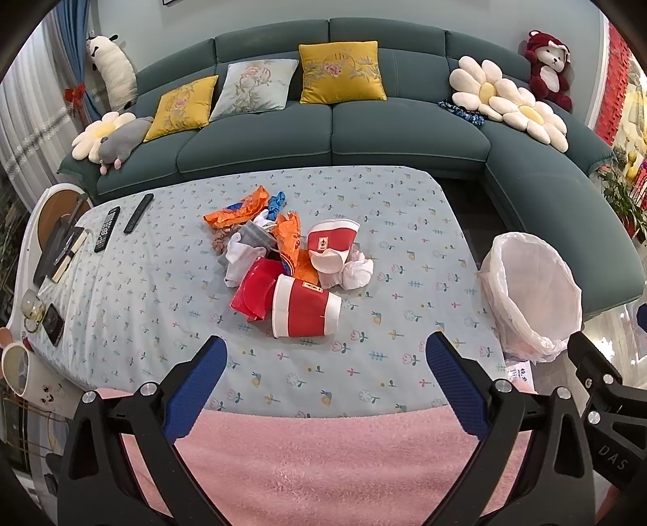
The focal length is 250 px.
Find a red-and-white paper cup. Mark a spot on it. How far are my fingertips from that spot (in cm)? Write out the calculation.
Where the fingertips would meet: pixel (323, 327), depth ≈ 13.1 cm
Red-and-white paper cup: pixel (304, 311), depth ≈ 31.5 cm
Ahead = object depth - fingertip depth = 31.5 - 13.1 = 18.4 cm
Right of the fingertips ≈ -2.5 cm
Down from the fingertips ≈ 2.7 cm
Total distance = sqrt(ahead^2 + right^2 + down^2) = sqrt(18.4^2 + (-2.5)^2 + 2.7^2) = 18.8 cm
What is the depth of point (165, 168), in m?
0.939
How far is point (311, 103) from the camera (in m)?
1.071
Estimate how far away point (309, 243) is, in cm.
39.8
